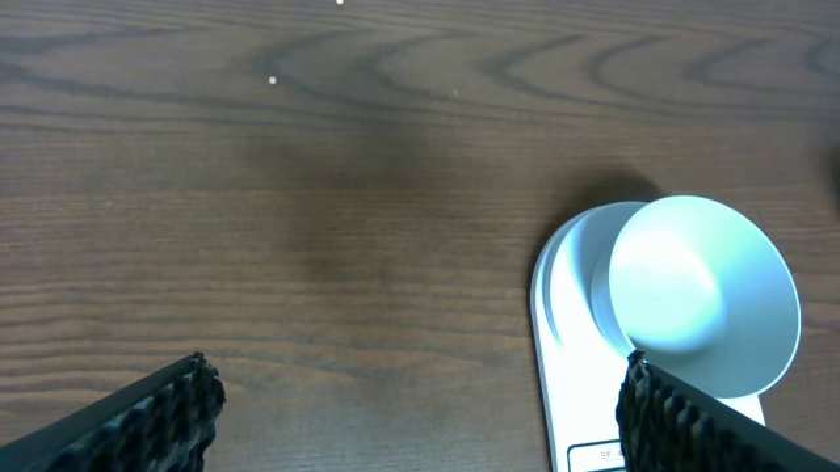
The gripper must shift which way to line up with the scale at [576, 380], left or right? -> That's right.
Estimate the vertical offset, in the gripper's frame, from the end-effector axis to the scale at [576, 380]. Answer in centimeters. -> Shift 13.7 centimeters down.
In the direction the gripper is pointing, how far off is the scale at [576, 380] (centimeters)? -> Looks like 14.0 centimeters.
